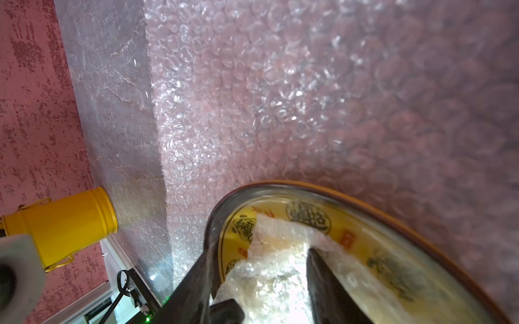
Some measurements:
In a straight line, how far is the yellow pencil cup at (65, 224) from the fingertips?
36.8cm
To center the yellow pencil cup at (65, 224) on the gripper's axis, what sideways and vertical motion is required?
left: 30.9cm; down: 13.0cm
